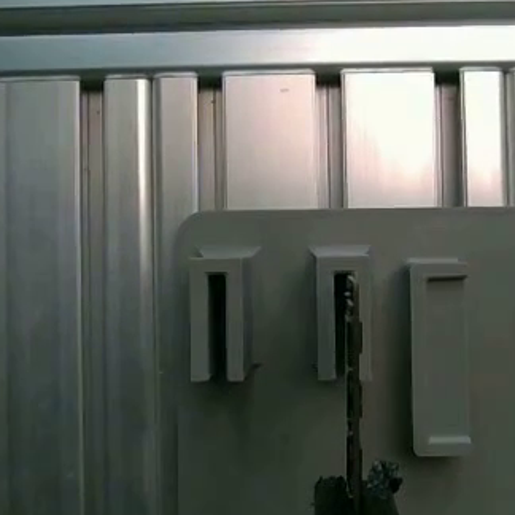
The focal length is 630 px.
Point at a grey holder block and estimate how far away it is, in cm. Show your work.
Position in the image: (437, 280)
Opposite edges: (437, 259), (442, 456)
Apparent size = √((442 - 437)² + (456 - 259)²) = 197 px
Physical size ≈ 5.9 cm
Distance from the camera = focal length × physical size / apparent size = 630 × 5.9 / 197 = 18.9 cm
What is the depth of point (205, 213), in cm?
20.2
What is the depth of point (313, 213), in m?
0.201
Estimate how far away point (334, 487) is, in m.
0.155
